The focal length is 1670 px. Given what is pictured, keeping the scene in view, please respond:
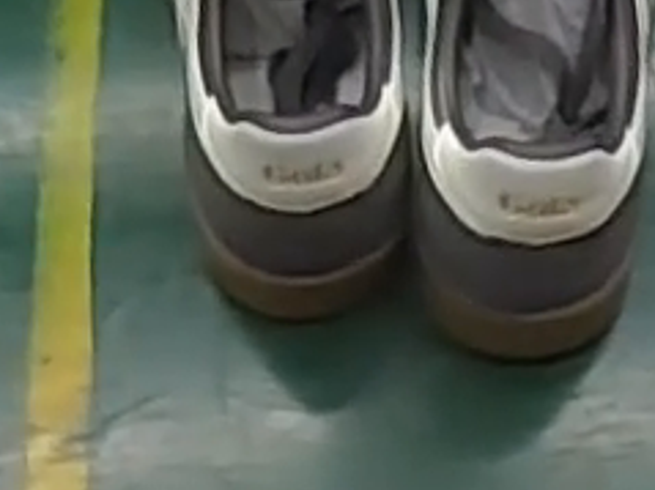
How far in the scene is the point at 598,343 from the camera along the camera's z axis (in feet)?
1.889

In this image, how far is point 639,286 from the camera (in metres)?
0.588

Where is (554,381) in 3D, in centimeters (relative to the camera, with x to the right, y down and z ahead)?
(7.8, 4.7, 57.4)

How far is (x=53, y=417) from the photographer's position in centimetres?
57.6

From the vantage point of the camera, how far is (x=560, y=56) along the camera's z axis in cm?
57.0

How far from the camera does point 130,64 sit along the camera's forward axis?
2.126 feet

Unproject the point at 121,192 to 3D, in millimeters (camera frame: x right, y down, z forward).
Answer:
(-76, -19, 618)

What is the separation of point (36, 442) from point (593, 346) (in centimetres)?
19.2

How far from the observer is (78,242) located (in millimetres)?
610

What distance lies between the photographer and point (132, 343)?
23.20 inches

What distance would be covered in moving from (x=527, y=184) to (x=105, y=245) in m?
0.176

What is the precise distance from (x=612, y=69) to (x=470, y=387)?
0.390 feet

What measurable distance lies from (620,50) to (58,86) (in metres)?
0.221

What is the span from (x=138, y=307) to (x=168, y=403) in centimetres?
4.0

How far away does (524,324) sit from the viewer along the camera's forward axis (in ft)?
1.839

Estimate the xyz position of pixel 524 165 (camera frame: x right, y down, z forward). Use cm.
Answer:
(6.0, -2.4, 50.5)

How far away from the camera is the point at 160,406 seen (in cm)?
57.7

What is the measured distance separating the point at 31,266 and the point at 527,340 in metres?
0.182
